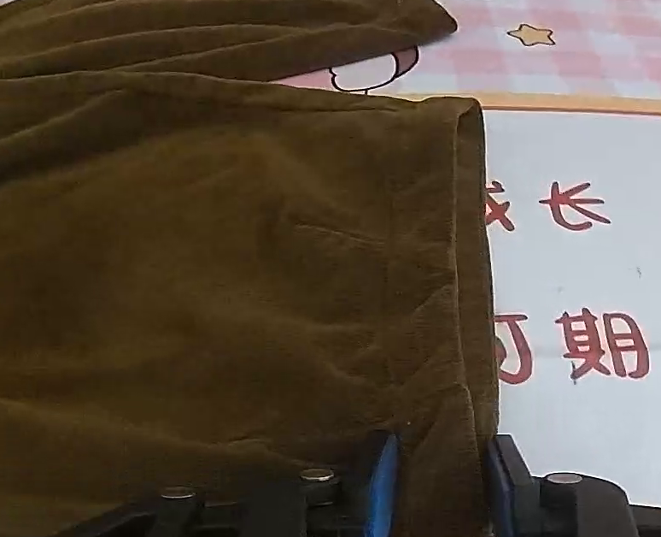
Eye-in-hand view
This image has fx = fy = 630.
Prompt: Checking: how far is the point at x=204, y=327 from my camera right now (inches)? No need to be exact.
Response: 7 in from the camera.

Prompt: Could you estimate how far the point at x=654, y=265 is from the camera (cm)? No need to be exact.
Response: Somewhere near 20 cm.

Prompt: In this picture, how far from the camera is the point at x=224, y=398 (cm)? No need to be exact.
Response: The depth is 16 cm.

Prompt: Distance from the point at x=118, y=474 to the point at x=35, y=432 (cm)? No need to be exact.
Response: Around 3 cm, point to point.

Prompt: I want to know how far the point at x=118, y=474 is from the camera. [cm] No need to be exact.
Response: Close to 15 cm.

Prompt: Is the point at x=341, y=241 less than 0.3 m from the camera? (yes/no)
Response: Yes.

